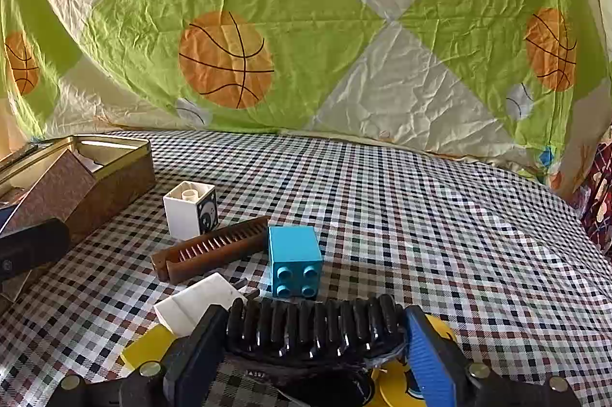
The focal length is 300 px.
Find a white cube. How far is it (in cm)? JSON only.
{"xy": [192, 202], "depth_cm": 20.4}
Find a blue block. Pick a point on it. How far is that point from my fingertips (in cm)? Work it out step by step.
Where the fingertips would meet: at (315, 313), depth ≈ 12.9 cm
Blue block: at (294, 250), depth ≈ 18.6 cm
Forward = object depth − fingertip depth = 18.6 − 12.9 = 5.7 cm
Right of the fingertips ≈ -1.3 cm
Down from the fingertips ≈ -2.5 cm
Straight-line distance = √(forward² + right² + down²) = √(5.7² + (-1.3)² + (-2.5)²) = 6.4 cm
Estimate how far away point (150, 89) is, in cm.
41.1
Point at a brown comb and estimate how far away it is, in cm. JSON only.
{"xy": [211, 250], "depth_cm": 20.4}
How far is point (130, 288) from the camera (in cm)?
18.0
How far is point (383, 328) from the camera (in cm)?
10.1
